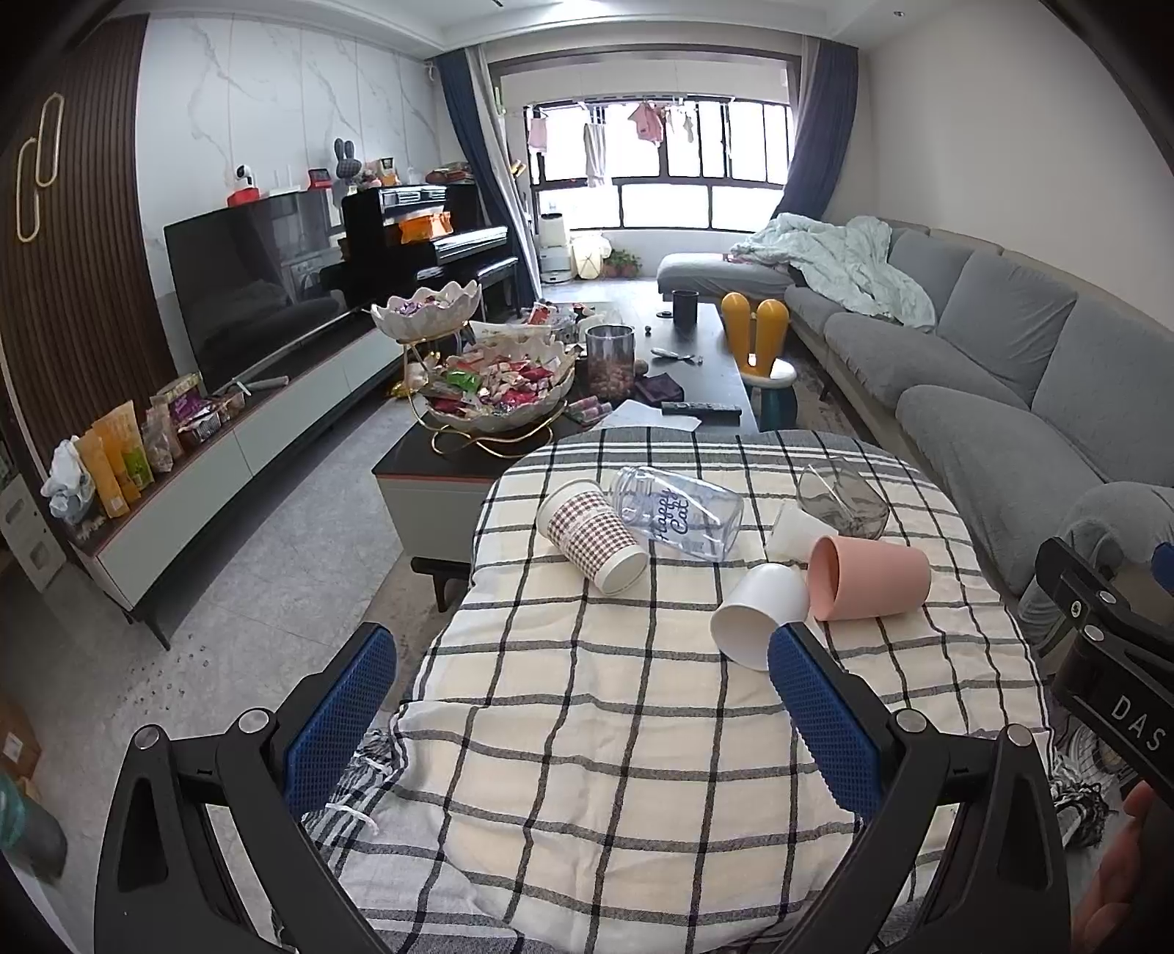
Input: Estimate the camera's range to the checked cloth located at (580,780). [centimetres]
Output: Roughly 26.1 centimetres.
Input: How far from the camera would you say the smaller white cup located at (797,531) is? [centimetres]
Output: Roughly 38.7 centimetres.
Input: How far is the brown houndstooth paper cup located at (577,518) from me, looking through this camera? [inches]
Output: Roughly 15.4 inches.
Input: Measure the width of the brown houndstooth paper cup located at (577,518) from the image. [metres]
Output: Roughly 0.057 metres.
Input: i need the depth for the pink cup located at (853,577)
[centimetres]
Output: Roughly 30.6 centimetres.
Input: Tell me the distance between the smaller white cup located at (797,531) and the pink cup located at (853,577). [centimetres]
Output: Roughly 8.8 centimetres.
